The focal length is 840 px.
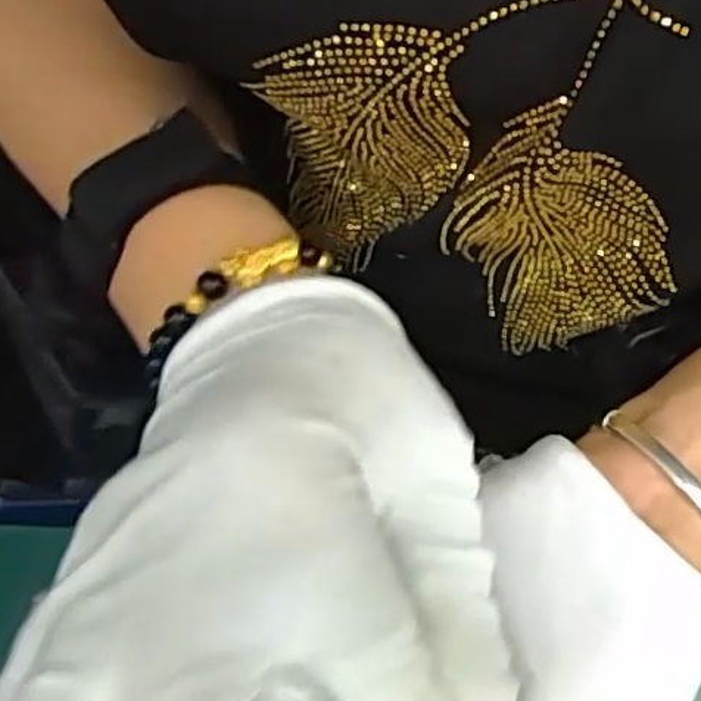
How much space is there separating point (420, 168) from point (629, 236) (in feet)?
0.20

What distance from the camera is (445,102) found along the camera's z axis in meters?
0.20

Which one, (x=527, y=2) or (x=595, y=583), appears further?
(x=595, y=583)

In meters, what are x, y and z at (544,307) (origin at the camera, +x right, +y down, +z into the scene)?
(0.062, -0.014, 0.257)

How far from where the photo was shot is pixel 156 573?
0.18 metres

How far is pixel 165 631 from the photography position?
168 mm

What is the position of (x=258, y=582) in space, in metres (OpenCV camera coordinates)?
(-0.016, 0.045, 0.171)

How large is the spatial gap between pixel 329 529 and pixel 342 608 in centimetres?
1.6

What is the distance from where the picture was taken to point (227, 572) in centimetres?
17.1

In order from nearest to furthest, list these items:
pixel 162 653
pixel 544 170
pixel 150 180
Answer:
pixel 162 653
pixel 544 170
pixel 150 180

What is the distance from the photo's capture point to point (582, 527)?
19.7cm

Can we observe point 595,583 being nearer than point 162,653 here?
No

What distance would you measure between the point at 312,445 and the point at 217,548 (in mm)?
27

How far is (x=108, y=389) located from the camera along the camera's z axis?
0.28 m

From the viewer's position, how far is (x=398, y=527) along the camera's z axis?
18.9cm

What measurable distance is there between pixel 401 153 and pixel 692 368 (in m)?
0.10

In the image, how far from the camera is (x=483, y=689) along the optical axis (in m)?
0.18

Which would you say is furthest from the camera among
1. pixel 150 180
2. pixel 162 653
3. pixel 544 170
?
pixel 150 180

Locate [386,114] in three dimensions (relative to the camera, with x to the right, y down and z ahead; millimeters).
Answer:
(10, -59, 212)

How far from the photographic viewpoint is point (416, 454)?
19.6 cm

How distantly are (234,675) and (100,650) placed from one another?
2.7cm
